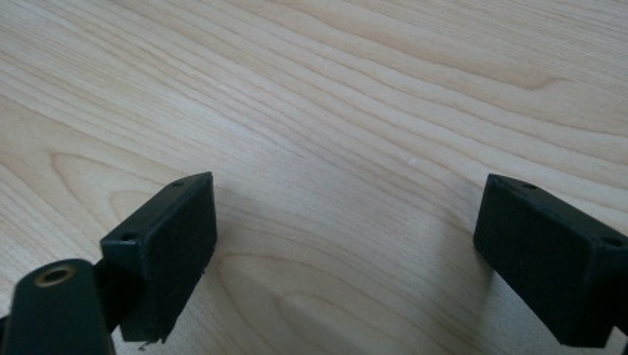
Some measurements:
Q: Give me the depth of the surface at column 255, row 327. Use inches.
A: 3.6in.
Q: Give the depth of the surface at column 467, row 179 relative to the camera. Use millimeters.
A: Looks like 111mm.
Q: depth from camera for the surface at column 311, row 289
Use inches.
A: The surface at column 311, row 289 sits about 3.7in away.
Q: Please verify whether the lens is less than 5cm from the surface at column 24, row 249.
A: No
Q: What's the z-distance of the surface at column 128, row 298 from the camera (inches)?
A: It's 2.4in away.
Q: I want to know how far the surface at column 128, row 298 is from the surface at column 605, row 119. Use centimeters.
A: The distance is about 16.6cm.
